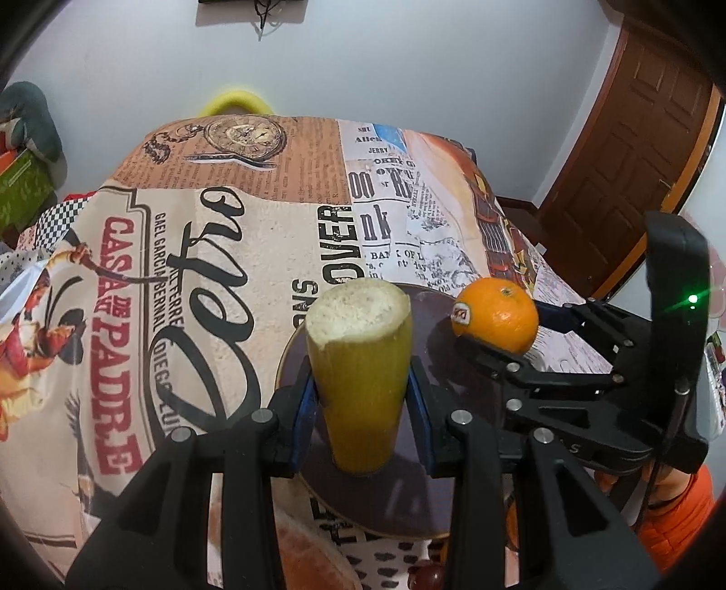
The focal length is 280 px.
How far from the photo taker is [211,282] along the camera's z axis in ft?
0.694

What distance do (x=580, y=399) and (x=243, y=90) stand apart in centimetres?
124.3

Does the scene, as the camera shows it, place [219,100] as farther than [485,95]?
No

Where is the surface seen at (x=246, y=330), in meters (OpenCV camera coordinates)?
(-0.090, 0.029, 0.198)

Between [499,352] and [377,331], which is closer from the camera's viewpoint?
[377,331]

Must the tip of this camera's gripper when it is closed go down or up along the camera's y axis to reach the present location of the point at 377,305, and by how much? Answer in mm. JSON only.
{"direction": "up", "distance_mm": 30}

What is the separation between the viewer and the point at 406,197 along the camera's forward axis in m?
0.355

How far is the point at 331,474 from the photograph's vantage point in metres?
0.132

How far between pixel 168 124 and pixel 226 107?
68.9 centimetres

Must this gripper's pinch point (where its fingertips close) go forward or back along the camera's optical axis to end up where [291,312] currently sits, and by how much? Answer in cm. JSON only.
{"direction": "forward", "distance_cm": 9.0}

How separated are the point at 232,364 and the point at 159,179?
254 millimetres

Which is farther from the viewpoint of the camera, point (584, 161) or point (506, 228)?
point (584, 161)

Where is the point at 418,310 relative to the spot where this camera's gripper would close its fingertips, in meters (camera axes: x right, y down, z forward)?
(0.045, -0.020, 0.098)

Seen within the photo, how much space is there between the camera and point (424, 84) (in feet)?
3.260

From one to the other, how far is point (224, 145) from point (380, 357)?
36.7 centimetres

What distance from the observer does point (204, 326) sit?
18.6 cm

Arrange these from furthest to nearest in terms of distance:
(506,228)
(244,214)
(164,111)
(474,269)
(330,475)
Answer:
(164,111) > (506,228) > (474,269) > (244,214) > (330,475)

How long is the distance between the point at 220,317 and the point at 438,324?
176 mm

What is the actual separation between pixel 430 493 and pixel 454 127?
152.7 cm

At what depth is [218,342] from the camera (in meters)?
0.184

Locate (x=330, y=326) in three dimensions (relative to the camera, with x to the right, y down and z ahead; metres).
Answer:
(-0.011, 0.012, 0.093)

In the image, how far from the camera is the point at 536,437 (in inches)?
2.49

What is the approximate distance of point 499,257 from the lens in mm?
333

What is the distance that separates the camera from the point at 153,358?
0.156m

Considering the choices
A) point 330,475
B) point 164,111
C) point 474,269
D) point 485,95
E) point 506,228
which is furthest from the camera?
point 485,95

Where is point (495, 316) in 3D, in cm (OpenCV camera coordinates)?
(7.9, 1.4, 15.6)

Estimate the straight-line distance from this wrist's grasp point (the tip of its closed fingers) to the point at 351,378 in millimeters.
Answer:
38
